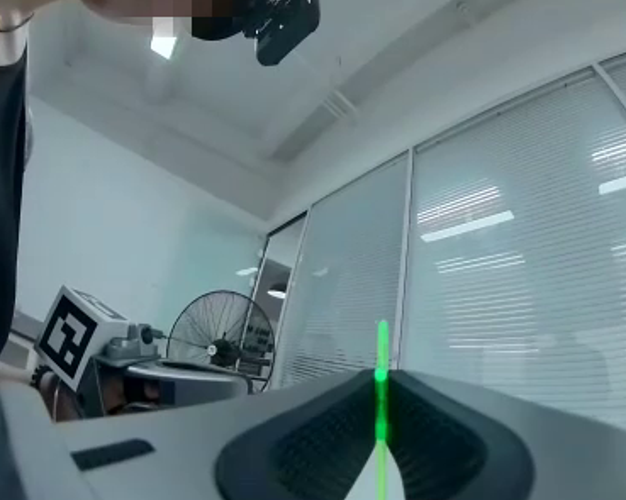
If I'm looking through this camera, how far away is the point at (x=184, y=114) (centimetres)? 301.5 centimetres
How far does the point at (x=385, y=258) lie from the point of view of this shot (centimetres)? 127.3 centimetres
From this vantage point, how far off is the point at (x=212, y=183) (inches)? 118.7 inches
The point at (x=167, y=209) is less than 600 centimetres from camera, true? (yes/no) yes
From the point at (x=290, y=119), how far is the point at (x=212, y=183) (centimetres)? 118.1 centimetres
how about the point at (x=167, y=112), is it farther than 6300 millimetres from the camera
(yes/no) no
